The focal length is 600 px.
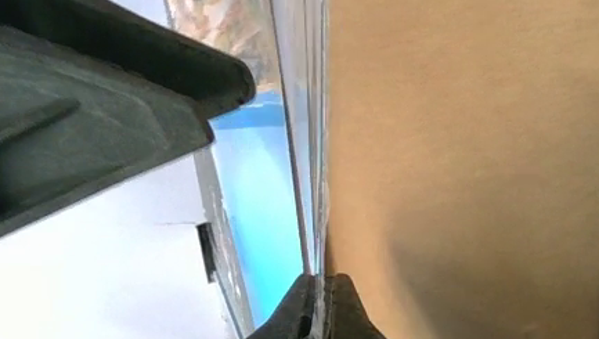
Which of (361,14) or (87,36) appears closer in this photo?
(361,14)

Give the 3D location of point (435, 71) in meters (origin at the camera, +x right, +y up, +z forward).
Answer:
(0.026, 0.018, 0.112)

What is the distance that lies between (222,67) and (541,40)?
5.05 inches

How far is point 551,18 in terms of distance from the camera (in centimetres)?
8.0

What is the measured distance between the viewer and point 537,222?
92mm

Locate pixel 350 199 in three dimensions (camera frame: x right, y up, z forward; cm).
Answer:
(1.5, -0.9, 17.0)

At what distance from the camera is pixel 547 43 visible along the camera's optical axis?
0.268ft

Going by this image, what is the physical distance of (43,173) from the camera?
17.5 centimetres

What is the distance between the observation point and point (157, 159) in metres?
0.17

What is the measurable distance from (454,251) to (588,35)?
0.187 feet

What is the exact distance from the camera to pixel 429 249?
13.0cm

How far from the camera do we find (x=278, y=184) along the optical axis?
0.956 feet

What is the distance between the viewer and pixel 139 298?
770 millimetres

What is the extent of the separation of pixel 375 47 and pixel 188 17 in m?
0.27

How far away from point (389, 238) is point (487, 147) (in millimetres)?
55

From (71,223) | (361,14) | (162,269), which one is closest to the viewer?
(361,14)

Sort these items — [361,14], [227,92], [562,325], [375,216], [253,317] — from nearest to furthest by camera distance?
[562,325]
[361,14]
[375,216]
[227,92]
[253,317]

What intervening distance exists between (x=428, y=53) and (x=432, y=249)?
4.3 centimetres

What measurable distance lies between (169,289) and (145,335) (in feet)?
0.26

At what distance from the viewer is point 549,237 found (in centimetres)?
8.9

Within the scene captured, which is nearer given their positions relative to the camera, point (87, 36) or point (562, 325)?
point (562, 325)

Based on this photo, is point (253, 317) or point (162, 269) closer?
point (253, 317)

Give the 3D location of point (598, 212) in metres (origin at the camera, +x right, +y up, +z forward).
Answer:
(0.041, -0.006, 0.079)
